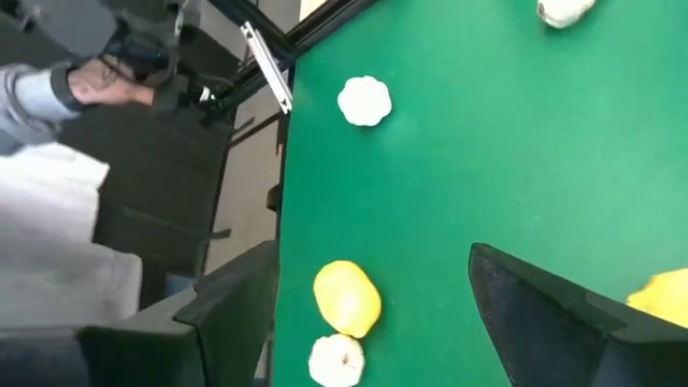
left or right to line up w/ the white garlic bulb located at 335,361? left
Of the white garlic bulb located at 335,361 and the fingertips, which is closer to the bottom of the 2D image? the white garlic bulb located at 335,361
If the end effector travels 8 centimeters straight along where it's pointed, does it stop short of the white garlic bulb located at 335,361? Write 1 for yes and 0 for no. 1
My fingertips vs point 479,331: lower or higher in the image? higher
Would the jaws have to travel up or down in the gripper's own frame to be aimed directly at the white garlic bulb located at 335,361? down
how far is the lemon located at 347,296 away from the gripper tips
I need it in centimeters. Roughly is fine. 20
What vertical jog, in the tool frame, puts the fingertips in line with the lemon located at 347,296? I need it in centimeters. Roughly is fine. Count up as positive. -13
